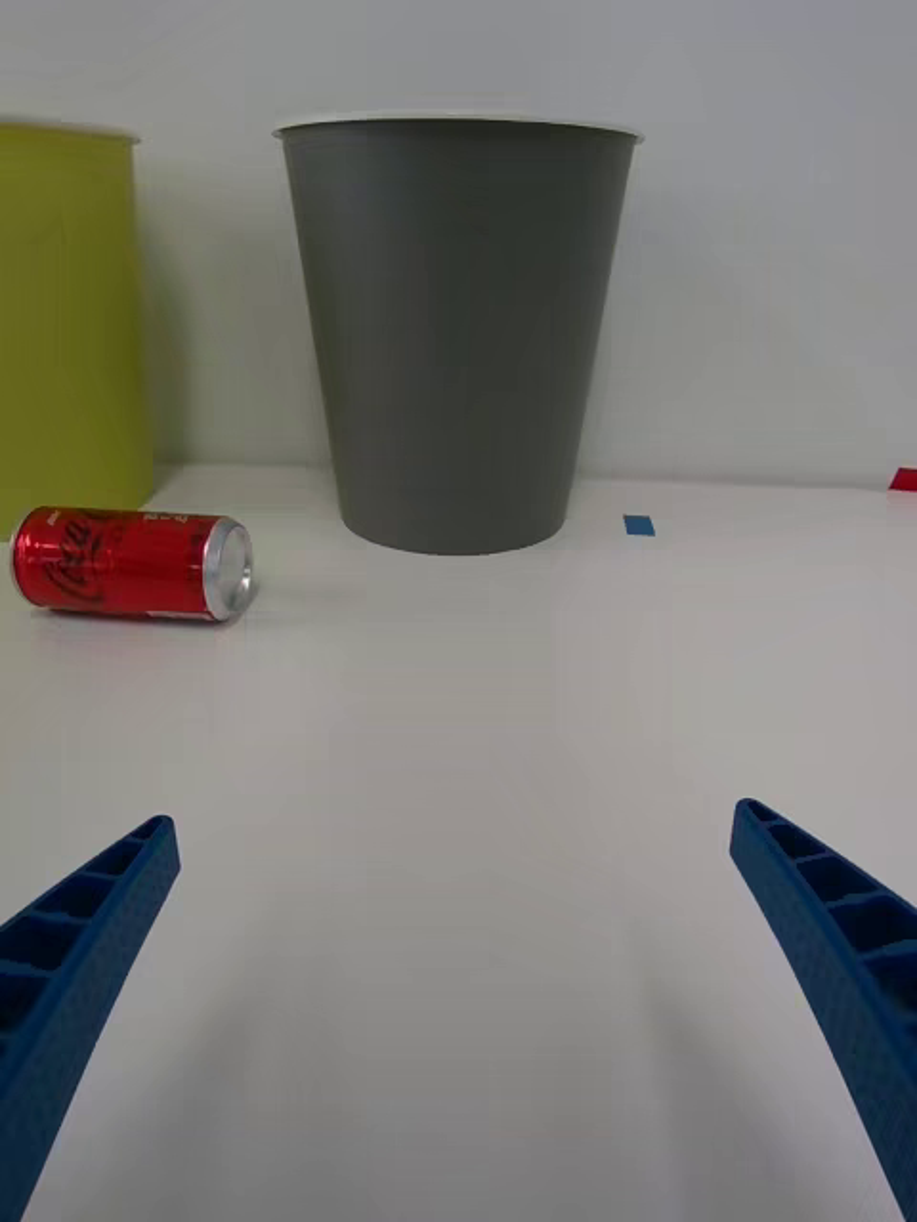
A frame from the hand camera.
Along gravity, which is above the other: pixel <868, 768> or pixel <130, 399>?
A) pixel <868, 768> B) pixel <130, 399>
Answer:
B
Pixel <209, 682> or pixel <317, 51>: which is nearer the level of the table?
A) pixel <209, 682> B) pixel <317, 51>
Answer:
A
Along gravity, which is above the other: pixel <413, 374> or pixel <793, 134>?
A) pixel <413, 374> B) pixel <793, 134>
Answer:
B
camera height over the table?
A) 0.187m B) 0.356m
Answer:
A
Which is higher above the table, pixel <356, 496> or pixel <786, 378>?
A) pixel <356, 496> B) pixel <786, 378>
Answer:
B
